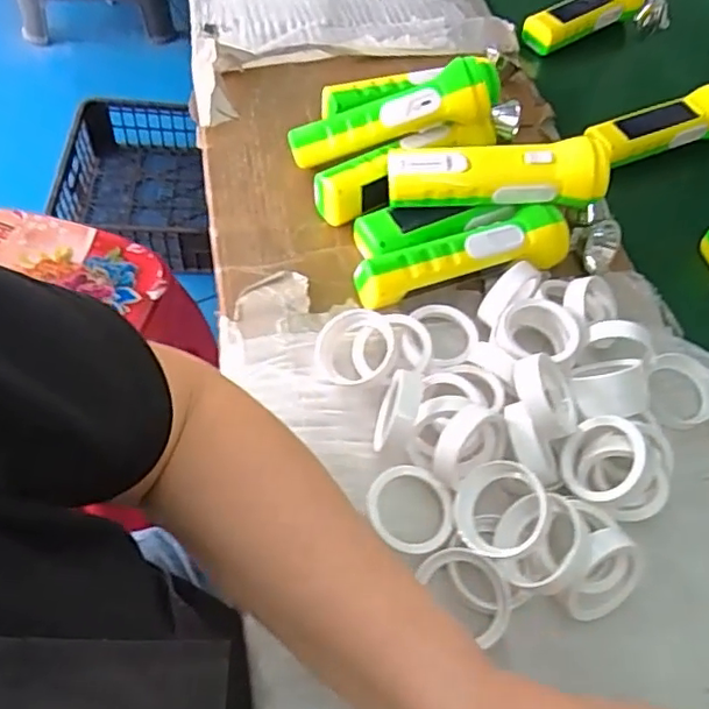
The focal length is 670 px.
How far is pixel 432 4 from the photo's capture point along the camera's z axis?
2.217 ft

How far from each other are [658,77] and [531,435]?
0.712 meters

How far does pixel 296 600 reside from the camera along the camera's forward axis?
0.944 feet

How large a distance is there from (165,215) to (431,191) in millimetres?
1129

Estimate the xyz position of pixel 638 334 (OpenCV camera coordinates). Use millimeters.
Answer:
(182, -13, 419)

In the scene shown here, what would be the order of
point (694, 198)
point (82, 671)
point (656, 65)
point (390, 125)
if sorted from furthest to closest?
point (656, 65)
point (694, 198)
point (390, 125)
point (82, 671)

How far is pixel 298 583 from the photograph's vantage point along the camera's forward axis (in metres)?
0.284

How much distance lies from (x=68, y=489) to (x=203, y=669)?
8.4cm

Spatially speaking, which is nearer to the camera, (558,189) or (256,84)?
(558,189)

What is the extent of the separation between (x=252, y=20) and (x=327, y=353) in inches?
15.33

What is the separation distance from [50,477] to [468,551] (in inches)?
8.92

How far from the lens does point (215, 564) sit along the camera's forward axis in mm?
318

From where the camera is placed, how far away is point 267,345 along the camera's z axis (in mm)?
463

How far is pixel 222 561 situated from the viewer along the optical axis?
12.31 inches

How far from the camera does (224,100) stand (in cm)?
57.9

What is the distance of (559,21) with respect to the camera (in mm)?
626

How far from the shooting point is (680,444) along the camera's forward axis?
437 mm

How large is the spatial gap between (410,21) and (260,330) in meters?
0.378

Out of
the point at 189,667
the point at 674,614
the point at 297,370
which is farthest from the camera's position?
the point at 297,370

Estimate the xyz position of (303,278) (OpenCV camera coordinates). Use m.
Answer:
(-0.037, -0.056, 0.488)

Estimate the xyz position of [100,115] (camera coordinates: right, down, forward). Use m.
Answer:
(-0.539, -0.510, 1.428)

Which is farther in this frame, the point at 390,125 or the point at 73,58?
the point at 73,58
